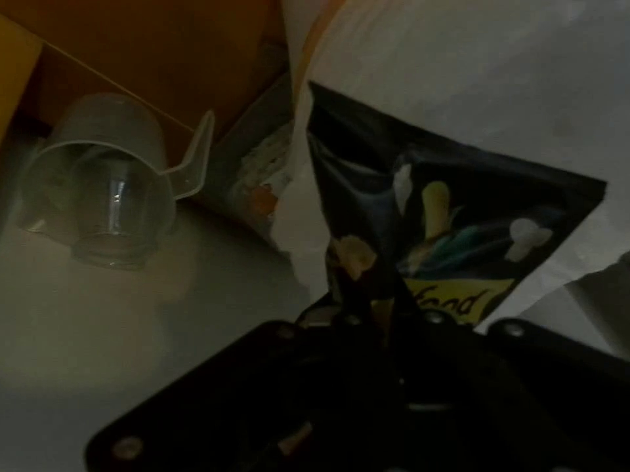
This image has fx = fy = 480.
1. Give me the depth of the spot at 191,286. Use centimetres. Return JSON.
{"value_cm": 54.1}
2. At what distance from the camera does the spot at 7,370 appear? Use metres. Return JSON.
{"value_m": 0.359}
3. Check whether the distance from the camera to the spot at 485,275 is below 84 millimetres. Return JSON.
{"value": false}
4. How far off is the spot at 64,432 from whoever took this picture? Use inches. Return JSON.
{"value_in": 14.4}
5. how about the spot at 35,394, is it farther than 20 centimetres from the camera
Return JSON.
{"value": true}
